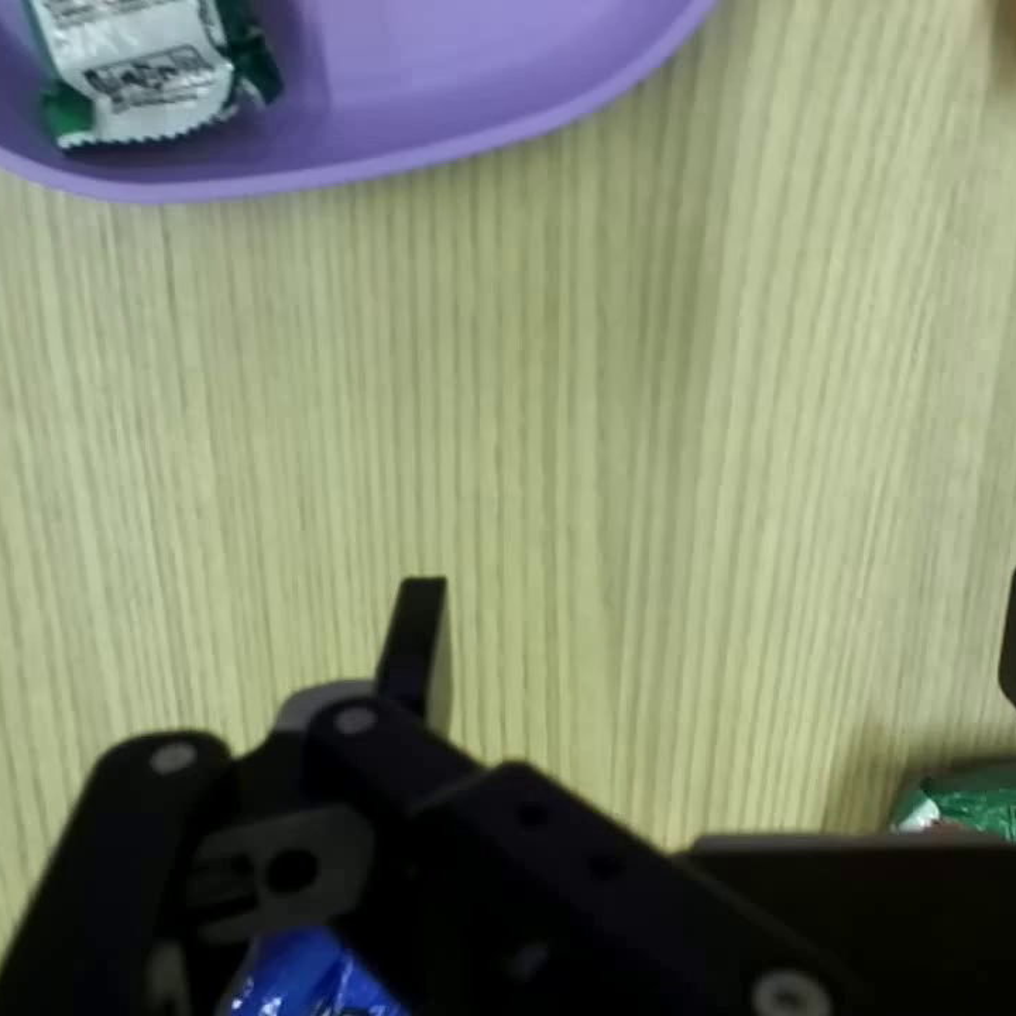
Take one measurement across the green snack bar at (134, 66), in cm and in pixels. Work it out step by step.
Actual size ≈ 4.2 cm
Opposite edges: (52, 74), (271, 53)
Size in the image = √((271 - 52)² + (74 - 53)²) = 220 px
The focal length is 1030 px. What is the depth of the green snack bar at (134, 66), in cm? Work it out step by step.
Distance from the camera = focal length × actual size / size in the image = 1030 × 4.2 / 220 = 19.7 cm
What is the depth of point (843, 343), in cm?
24.5
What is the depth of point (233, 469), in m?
0.254
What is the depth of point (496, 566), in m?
0.264
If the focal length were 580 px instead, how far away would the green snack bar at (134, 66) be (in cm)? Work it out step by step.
Distance from the camera = focal length × actual size / size in the image = 580 × 4.2 / 220 = 11.1 cm
